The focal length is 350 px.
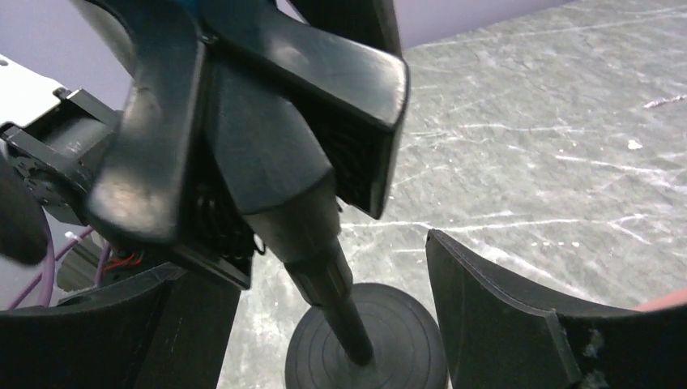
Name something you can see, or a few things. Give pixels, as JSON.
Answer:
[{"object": "black pole", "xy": [339, 300]}]

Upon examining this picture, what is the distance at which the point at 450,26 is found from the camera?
22.43 inches

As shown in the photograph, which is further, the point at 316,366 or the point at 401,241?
the point at 401,241

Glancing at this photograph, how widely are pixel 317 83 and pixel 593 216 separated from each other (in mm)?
300

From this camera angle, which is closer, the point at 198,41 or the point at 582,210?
the point at 198,41

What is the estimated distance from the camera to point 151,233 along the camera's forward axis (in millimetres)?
57

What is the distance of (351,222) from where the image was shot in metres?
0.332

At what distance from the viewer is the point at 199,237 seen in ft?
0.209

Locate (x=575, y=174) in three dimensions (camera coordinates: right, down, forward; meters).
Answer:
(0.205, -0.017, 0.316)

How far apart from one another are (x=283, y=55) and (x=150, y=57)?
25mm

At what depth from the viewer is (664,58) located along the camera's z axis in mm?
406

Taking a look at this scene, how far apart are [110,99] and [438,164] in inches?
20.94

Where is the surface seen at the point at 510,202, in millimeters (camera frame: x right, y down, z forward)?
(142, 8, 310)

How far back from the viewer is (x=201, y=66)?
6.6cm

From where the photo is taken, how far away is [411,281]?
27.7 cm

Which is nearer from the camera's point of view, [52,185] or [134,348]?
[134,348]

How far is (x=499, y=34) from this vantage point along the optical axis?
0.529 meters

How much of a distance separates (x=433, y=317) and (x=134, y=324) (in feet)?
0.720
